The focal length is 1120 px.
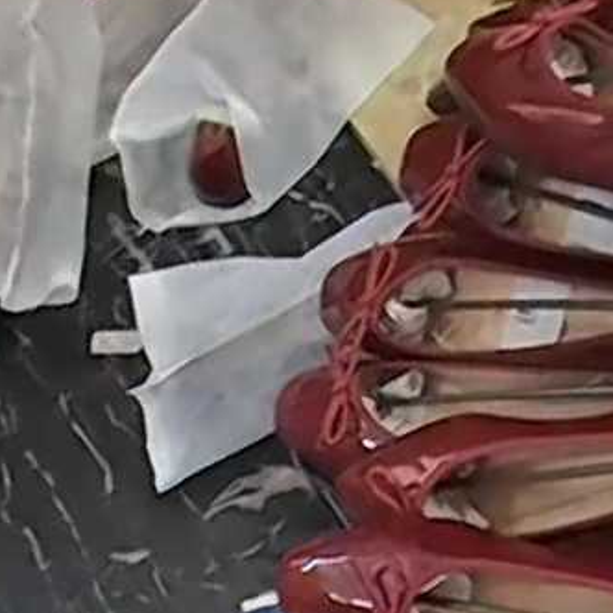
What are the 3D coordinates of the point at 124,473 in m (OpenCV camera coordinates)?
(-0.130, 0.121, 0.809)

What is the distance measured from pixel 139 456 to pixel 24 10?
0.348 metres

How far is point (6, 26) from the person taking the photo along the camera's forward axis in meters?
0.882

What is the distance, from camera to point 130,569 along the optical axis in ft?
2.515

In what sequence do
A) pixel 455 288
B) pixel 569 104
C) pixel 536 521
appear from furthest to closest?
pixel 455 288, pixel 536 521, pixel 569 104

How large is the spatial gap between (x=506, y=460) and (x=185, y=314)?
29.1cm

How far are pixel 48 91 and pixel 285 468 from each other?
35.3 cm

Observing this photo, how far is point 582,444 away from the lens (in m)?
0.557

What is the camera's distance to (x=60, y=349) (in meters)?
0.879

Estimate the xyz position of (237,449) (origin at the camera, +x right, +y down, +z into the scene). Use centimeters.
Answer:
(-4.8, 10.1, 78.7)

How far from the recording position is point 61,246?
0.908 m

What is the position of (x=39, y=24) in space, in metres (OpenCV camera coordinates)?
(-0.201, -0.212, 0.896)

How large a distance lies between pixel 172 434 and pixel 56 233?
0.713ft

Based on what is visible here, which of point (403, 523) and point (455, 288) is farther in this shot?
point (455, 288)

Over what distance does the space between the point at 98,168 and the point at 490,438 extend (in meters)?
0.484

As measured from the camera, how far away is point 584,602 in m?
0.533

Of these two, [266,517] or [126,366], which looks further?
[126,366]

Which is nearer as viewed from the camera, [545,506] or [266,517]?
[545,506]

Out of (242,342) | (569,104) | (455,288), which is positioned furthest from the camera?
(242,342)

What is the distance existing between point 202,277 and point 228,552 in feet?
0.655

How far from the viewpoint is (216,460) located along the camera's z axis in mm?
788

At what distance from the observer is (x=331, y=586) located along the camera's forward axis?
1.883ft

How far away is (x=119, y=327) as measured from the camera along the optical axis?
89.3cm
